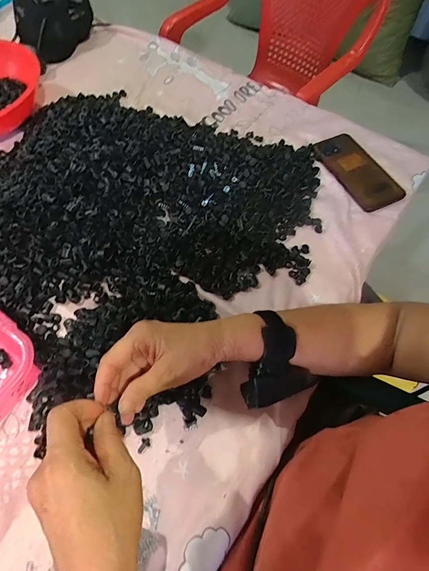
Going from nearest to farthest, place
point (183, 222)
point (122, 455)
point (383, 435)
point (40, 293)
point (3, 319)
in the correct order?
point (122, 455) → point (383, 435) → point (3, 319) → point (40, 293) → point (183, 222)

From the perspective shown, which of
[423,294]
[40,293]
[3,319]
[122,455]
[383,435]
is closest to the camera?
[122,455]

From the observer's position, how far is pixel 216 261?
1.503 feet

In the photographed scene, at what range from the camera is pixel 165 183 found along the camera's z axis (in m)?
0.49

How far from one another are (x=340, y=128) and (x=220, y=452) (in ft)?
1.81

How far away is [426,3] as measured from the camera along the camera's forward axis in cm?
119.4

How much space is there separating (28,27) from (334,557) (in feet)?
3.32

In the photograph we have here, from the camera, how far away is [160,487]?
1.124 ft

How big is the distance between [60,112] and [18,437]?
50.1cm

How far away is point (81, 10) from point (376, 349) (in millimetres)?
973

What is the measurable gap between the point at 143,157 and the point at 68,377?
339 millimetres

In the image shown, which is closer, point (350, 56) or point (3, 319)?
point (3, 319)

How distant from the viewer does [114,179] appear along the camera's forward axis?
488 millimetres

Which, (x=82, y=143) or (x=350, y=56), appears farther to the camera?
(x=350, y=56)

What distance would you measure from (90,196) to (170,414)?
0.32m

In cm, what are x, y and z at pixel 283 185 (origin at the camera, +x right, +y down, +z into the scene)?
(10.6, -15.4, 49.3)

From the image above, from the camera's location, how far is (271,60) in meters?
0.96

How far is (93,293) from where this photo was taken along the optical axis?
0.45m

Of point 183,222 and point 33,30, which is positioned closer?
point 183,222

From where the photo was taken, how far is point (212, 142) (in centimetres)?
51.7

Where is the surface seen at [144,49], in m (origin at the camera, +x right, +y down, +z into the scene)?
(-0.161, -0.542, 0.737)

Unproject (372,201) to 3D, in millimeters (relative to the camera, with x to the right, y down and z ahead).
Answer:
(250, -132, 507)

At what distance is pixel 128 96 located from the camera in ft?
2.13
